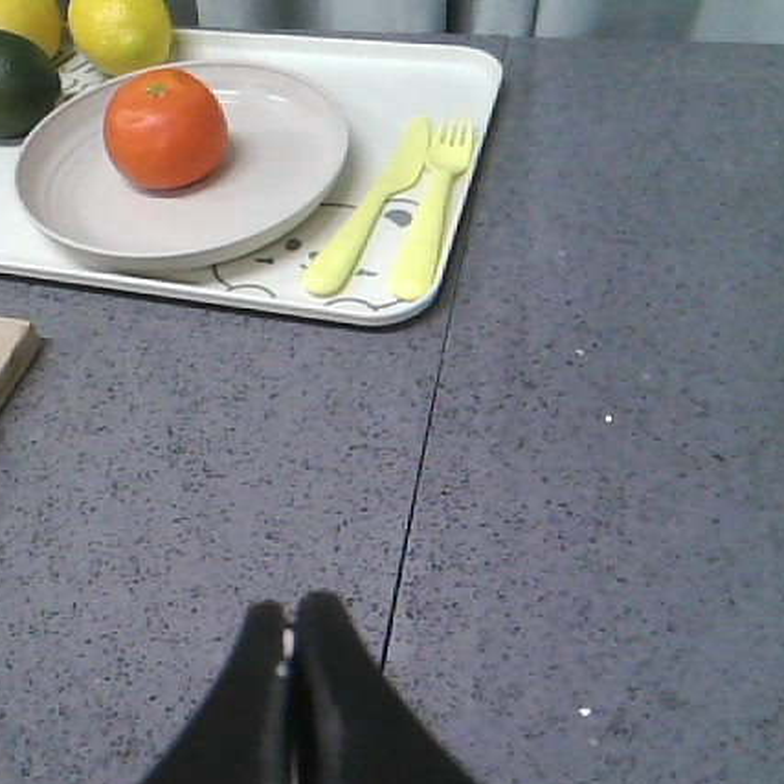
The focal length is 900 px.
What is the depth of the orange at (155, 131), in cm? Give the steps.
Actual size ≈ 6.9 cm
Opposite edges: (106, 148), (221, 110)
Size in the image = sqrt((221 - 106)^2 + (148 - 110)^2) = 121 px
Distance = focal length * actual size / size in the image = 900 * 6.9 / 121 = 51.3 cm
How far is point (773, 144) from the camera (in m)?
0.527
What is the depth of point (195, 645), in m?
0.355
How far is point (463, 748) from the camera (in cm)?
31.9
